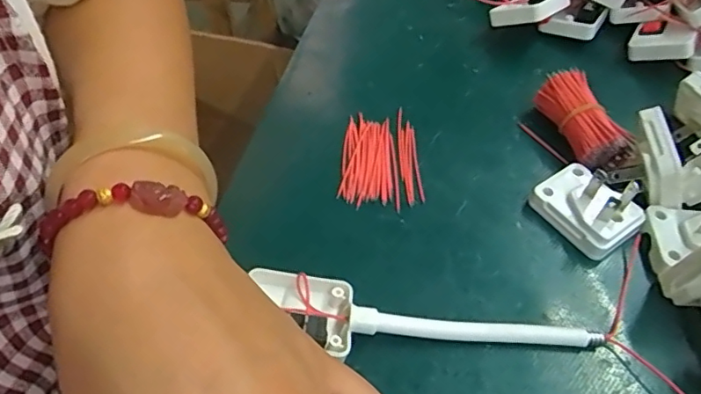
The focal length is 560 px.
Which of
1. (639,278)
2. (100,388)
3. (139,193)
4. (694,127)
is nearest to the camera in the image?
(100,388)

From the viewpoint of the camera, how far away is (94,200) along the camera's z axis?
0.575 ft

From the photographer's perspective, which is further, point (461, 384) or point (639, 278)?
point (639, 278)

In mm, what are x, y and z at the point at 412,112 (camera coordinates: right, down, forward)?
(37, -51, 335)

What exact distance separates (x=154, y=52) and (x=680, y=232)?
27.0cm

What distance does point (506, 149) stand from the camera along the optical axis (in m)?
0.320

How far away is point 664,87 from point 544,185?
13.6 cm

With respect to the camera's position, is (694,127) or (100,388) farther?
(694,127)

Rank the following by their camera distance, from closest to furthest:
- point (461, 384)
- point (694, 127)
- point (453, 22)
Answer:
point (461, 384) < point (694, 127) < point (453, 22)

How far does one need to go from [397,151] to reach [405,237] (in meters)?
0.057

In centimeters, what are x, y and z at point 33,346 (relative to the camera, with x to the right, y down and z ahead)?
(-13.8, 6.5, 24.1)

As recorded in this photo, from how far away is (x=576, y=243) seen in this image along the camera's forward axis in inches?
11.03

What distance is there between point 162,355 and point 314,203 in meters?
0.150

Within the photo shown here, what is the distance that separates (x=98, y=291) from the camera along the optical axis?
161 millimetres

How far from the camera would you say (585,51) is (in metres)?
0.382

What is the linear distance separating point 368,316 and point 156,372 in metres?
0.109

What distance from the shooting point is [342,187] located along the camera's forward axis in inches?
11.75

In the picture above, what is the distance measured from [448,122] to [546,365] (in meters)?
0.150

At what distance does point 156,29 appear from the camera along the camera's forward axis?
0.919 feet

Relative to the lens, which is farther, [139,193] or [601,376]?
[601,376]

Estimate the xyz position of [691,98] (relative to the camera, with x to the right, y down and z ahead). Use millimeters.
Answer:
(189, -55, 311)

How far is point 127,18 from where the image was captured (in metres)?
0.274

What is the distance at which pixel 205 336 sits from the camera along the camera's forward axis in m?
0.157
